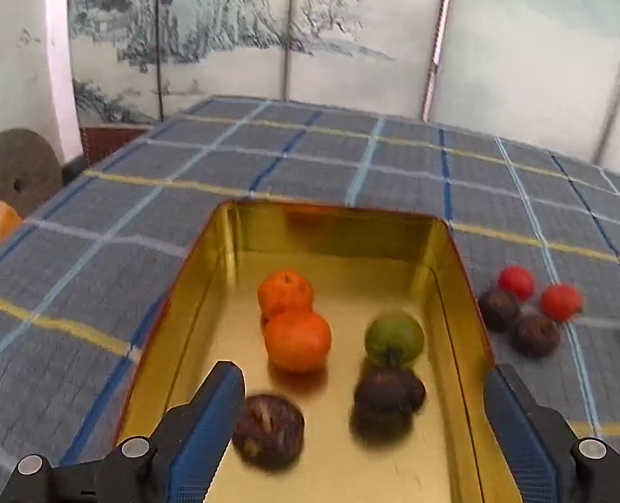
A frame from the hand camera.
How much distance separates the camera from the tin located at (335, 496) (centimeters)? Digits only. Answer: 17.2
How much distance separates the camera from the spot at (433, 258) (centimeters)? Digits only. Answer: 30.2
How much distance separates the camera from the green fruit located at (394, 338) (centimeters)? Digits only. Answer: 22.0
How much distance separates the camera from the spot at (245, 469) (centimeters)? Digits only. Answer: 18.3
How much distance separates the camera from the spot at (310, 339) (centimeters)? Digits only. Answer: 22.0
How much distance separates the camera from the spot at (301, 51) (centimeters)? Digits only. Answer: 110.0
